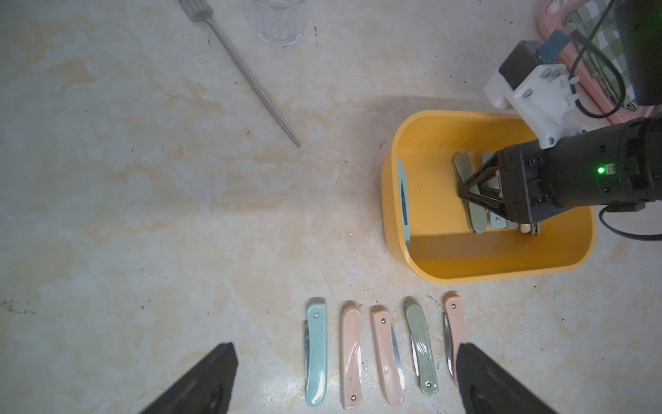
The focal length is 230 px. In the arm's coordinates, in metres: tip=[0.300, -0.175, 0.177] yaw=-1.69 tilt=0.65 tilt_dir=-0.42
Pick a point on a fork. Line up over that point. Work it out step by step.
Fork: at (243, 67)
Spot straight below the gripper: (301, 284)
Offset right in the image ~ -0.072 m
Offset up in the image ~ 0.227 m
Image right, in the arm's axes = (cos(yaw), sin(yaw)) = (cos(-1.69), sin(-1.69)) = (-0.119, -0.993)
Image up, in the arm's axes = (-sin(yaw), cos(yaw)) = (0.993, -0.119)
Move = offset right * image right + offset up * image up = -0.072 * (-0.119, -0.993) + 0.227 * (0.993, -0.119) = (0.234, 0.044) m
Goal = tip + move = (0.300, -0.175) + (0.234, 0.044) = (0.534, -0.131) m
Length of the move = sqrt(0.234**2 + 0.044**2) = 0.238 m
Lined up before the move (within 0.02 m)? 0.238 >= 0.02, so no
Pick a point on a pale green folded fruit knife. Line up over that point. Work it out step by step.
Pale green folded fruit knife: at (476, 216)
Spot straight below the gripper: (301, 284)
Offset right in the image ~ 0.215 m
Offset up in the image ~ 0.073 m
Image right, in the arm's axes = (cos(yaw), sin(yaw)) = (cos(-1.69), sin(-1.69)) = (-0.119, -0.993)
Image up, in the arm's axes = (-sin(yaw), cos(yaw)) = (0.993, -0.119)
Move = offset right * image right + offset up * image up = 0.215 * (-0.119, -0.993) + 0.073 * (0.993, -0.119) = (0.047, -0.222) m
Goal = tip + move = (0.300, -0.175) + (0.047, -0.222) = (0.347, -0.397) m
Length of the move = sqrt(0.047**2 + (-0.222)**2) = 0.227 m
Lined up before the move (within 0.02 m)? 0.227 >= 0.02, so no
